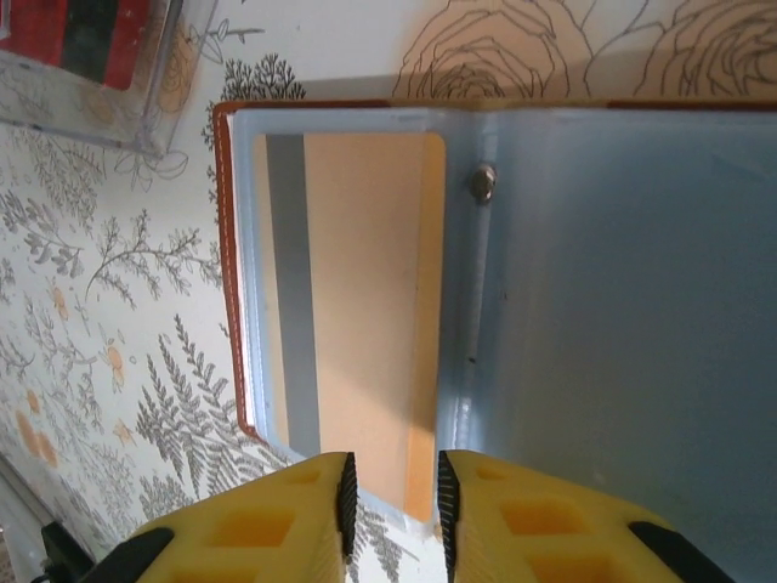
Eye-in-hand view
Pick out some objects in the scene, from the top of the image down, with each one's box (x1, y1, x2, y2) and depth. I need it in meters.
- clear plastic box: [0, 0, 216, 157]; 0.138 m
- red card: [0, 0, 151, 90]; 0.132 m
- beige card: [255, 134, 444, 520]; 0.101 m

